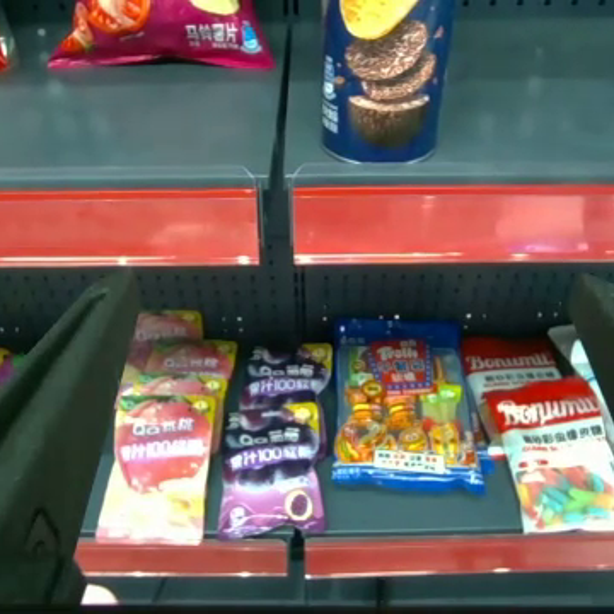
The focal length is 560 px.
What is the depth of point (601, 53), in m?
0.424
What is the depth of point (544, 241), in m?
0.287
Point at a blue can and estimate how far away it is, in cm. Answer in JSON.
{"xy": [388, 36], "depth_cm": 25.0}
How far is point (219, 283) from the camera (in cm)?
70.2
